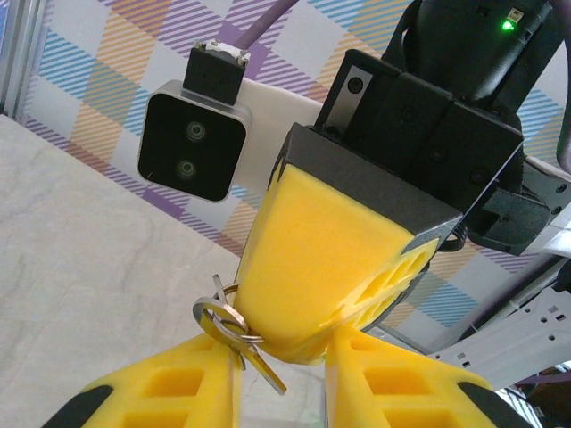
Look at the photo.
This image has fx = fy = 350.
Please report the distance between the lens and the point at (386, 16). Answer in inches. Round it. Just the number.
21
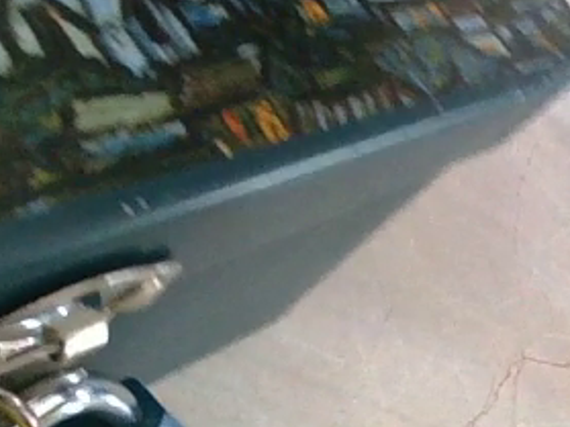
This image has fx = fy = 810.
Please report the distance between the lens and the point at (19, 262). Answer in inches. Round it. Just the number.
2
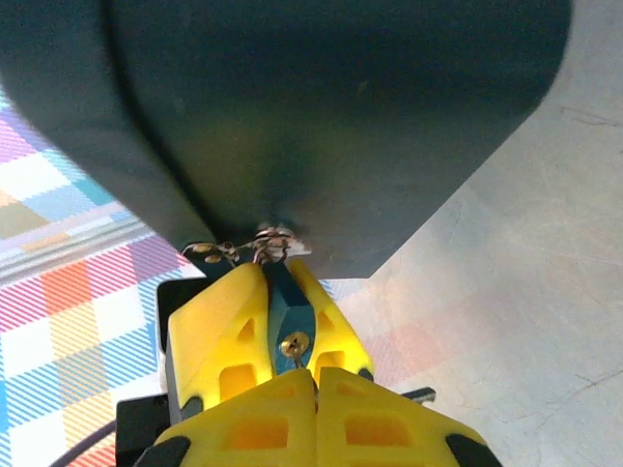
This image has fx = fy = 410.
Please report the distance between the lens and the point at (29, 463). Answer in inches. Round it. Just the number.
26
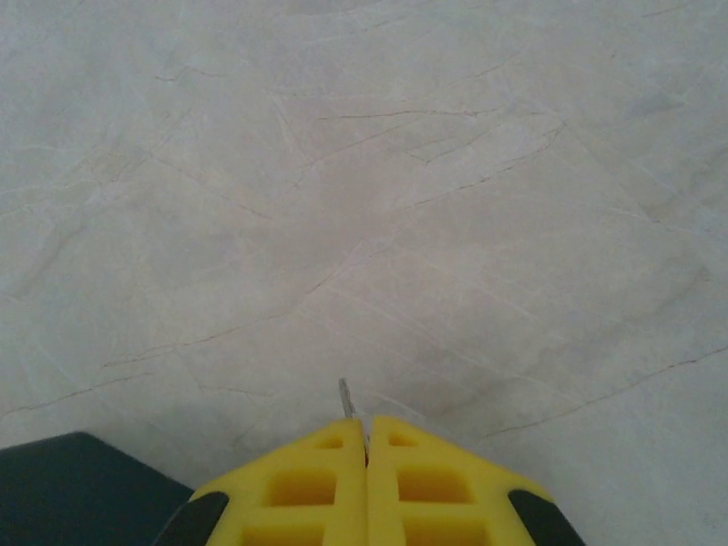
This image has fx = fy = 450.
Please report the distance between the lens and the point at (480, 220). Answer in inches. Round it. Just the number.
6
